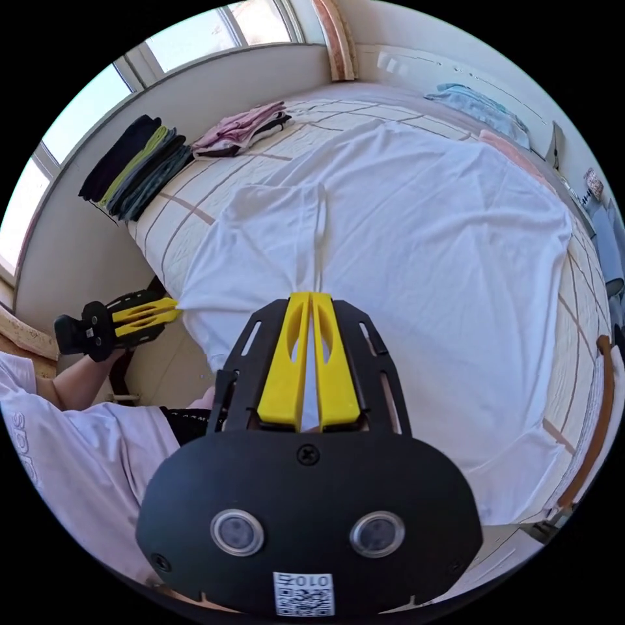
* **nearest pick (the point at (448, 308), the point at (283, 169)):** The point at (448, 308)
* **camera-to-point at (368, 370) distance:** 7.4 cm
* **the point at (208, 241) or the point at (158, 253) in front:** The point at (208, 241)
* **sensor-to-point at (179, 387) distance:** 84.8 cm
